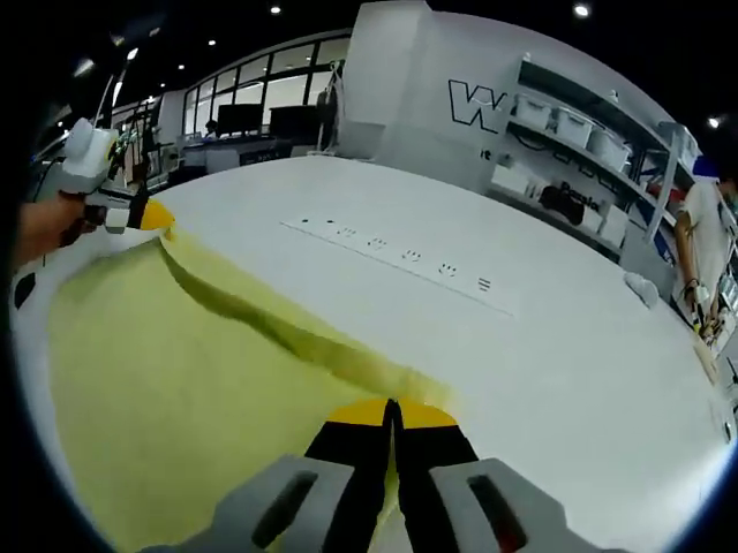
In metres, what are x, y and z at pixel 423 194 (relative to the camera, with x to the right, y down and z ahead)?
(0.096, -0.218, 0.528)

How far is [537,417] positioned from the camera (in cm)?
12.1

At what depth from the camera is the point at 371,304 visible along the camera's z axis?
18.7cm

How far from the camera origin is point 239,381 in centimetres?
11.1

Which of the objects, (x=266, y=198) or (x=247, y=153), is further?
(x=247, y=153)

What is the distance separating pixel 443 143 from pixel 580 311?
983 mm

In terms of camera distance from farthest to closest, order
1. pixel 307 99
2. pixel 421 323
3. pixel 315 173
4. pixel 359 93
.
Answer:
1. pixel 307 99
2. pixel 359 93
3. pixel 315 173
4. pixel 421 323

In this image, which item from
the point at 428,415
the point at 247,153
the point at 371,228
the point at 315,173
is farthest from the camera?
the point at 247,153

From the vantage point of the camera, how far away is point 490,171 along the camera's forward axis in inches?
60.03

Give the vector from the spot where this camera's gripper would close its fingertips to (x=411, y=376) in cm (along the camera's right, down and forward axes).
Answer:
(0.5, -0.5, 0.6)

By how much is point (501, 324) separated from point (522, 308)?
0.049 meters

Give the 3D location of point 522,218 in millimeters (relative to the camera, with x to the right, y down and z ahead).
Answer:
(396, -198, 585)

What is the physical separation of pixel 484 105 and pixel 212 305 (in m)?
2.519

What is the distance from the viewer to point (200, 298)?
0.501 feet

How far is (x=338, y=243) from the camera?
10.17 inches

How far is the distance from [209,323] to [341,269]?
0.125 metres

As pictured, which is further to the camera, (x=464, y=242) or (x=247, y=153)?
(x=247, y=153)

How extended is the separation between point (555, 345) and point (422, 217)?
27.8cm

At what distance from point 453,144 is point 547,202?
0.985 metres

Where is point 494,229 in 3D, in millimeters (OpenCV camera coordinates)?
(209, -110, 413)

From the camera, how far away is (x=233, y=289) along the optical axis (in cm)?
16.7

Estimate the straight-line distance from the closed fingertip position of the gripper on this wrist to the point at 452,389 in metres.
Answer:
0.033

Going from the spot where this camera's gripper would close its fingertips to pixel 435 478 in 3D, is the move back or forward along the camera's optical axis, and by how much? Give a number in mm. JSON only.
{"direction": "back", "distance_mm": 76}

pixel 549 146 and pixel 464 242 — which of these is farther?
pixel 549 146

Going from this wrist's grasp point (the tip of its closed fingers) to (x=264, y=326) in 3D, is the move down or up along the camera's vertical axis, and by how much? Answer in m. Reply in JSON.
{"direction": "up", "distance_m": 0.030}

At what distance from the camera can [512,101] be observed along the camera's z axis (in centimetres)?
113.5

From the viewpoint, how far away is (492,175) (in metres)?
1.509
